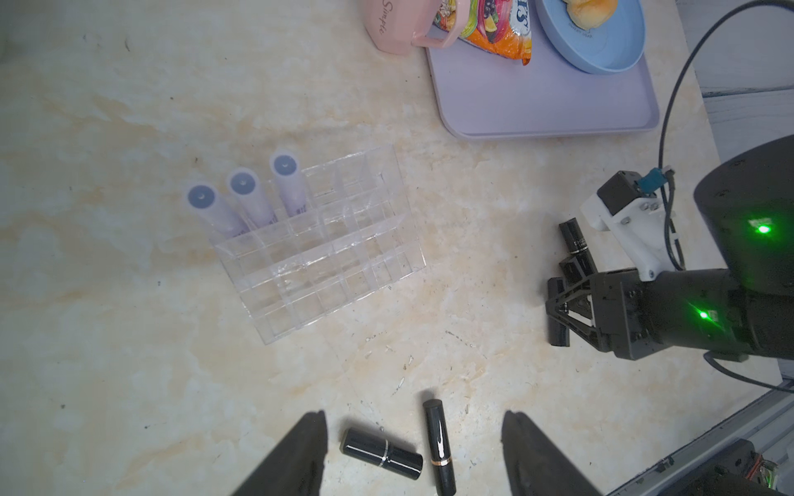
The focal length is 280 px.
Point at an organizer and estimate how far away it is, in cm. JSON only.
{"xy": [312, 262], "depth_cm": 25.8}
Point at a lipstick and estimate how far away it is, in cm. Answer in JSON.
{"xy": [370, 448], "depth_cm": 24.0}
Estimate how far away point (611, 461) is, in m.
0.333
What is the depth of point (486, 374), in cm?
29.7
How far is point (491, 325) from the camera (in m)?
0.306
